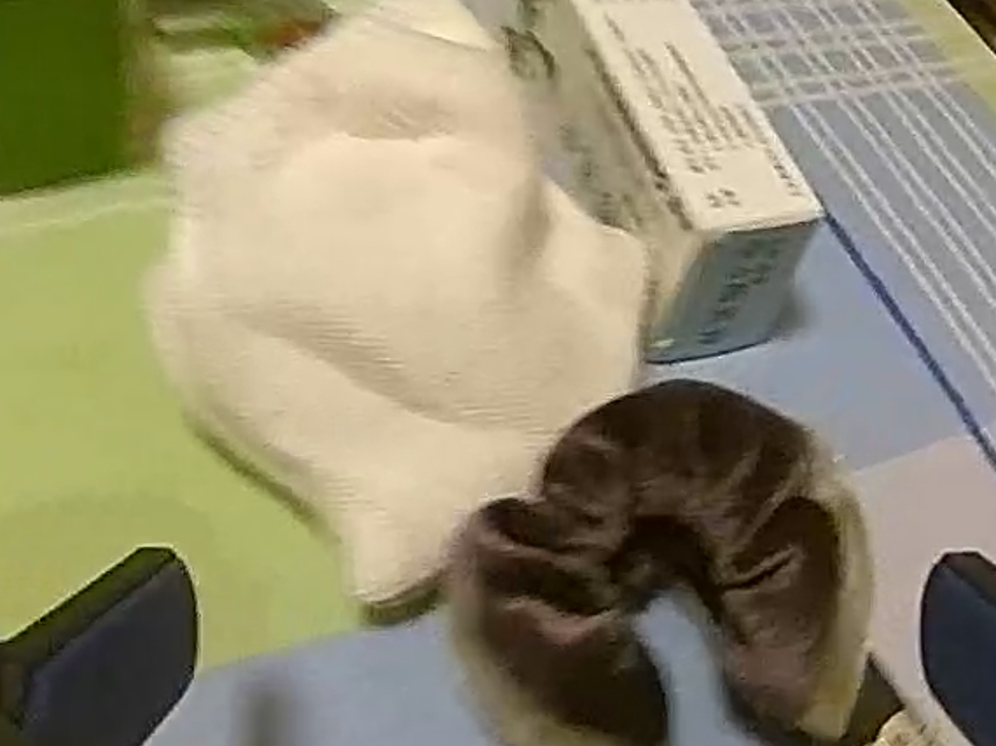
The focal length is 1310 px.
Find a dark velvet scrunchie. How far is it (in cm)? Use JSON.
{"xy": [691, 486], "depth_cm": 19.0}
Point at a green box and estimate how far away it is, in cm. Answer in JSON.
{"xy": [51, 13], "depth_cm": 22.2}
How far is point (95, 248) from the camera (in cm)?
24.5
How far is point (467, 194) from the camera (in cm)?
21.8
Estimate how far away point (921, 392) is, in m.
0.27
